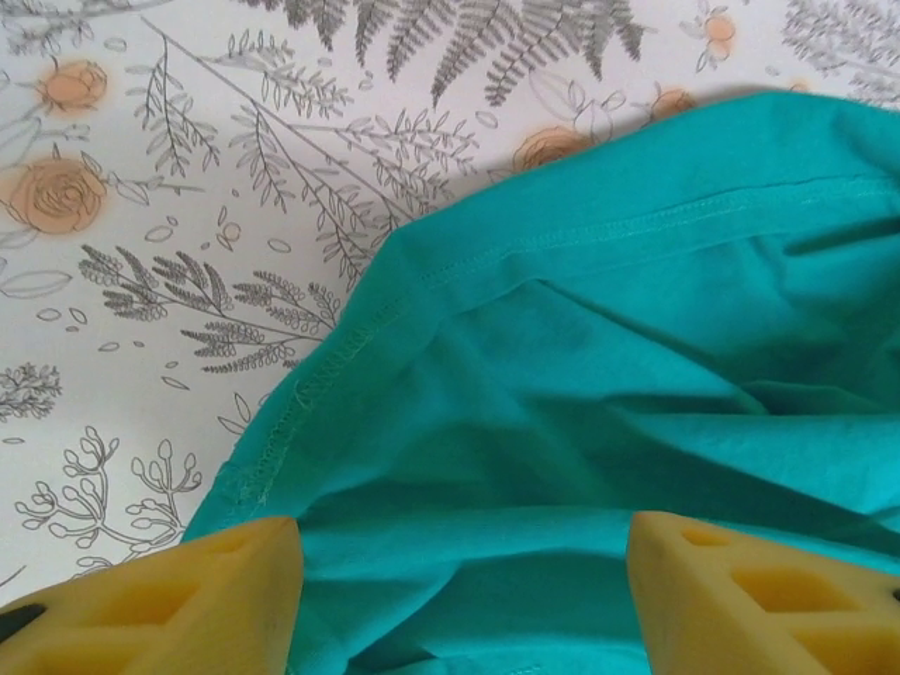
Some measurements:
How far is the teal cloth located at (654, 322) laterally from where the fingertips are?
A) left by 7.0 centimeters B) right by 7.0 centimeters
B
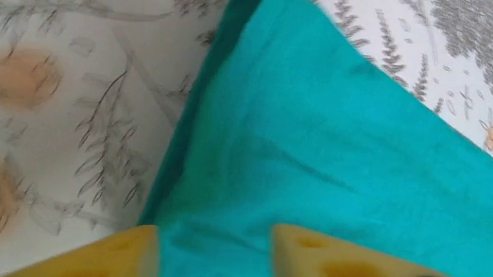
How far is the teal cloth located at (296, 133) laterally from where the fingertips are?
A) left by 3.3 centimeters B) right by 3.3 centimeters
B
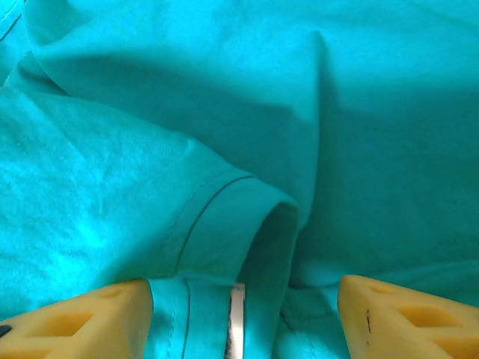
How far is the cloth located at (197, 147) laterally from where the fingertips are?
left by 1.8 centimeters
